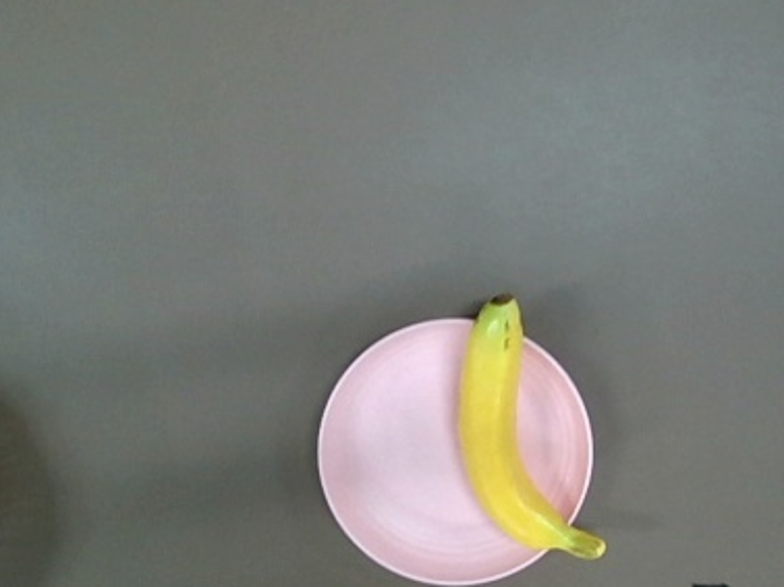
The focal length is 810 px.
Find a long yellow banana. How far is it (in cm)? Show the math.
Position in the image: (509, 494)
Endpoints: (471, 330), (551, 548)
Apparent size = √((551 - 471)² + (548 - 330)²) = 232 px
Actual size ≈ 16.7 cm
Depth = focal length · actual size / apparent size = 810 · 16.7 / 232 = 58.3 cm
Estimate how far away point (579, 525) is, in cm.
60.7
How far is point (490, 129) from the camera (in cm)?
57.3
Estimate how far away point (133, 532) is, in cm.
60.0
